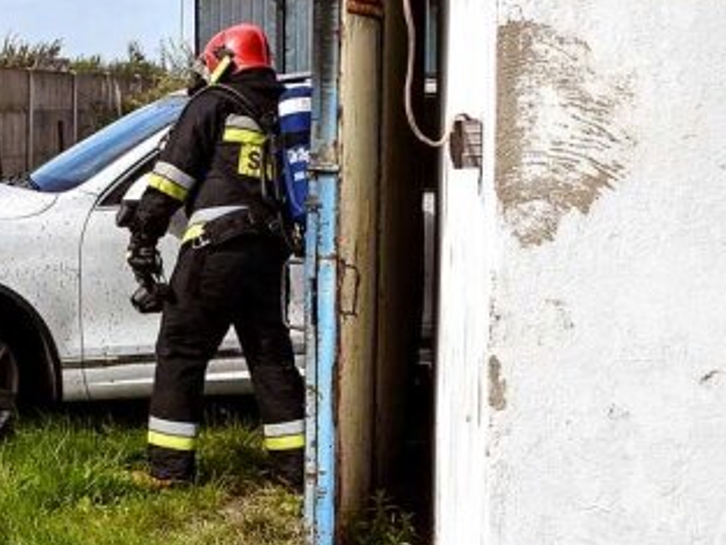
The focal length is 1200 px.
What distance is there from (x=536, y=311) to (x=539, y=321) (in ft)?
0.06

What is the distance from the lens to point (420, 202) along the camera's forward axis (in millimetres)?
4888

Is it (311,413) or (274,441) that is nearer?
(311,413)

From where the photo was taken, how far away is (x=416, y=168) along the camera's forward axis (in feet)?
16.0

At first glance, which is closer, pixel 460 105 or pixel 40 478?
pixel 460 105

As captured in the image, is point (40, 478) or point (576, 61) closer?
point (576, 61)

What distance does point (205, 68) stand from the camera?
4852mm

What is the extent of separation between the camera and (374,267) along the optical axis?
3.97 metres

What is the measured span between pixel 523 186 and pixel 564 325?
25cm

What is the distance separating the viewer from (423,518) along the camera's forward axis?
14.4ft

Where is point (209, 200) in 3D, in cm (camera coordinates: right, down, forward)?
(-60, -28, 466)

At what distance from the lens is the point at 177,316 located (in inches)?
183

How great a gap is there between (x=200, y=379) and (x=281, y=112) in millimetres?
1410

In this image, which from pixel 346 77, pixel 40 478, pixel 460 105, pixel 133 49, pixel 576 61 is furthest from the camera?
pixel 133 49

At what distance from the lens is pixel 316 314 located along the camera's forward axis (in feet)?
12.3

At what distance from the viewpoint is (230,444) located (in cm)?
513

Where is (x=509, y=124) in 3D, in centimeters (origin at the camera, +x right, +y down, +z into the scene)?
(25, -26, 214)

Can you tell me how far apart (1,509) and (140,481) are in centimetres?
62

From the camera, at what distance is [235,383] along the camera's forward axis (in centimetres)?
531

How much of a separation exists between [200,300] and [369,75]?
48.1 inches

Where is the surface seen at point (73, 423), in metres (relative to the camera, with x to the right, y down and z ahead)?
(-1.30, 0.68, 5.28)

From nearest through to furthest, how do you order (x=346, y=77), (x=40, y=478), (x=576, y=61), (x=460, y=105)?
(x=576, y=61) → (x=460, y=105) → (x=346, y=77) → (x=40, y=478)

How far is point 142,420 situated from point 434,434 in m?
2.01
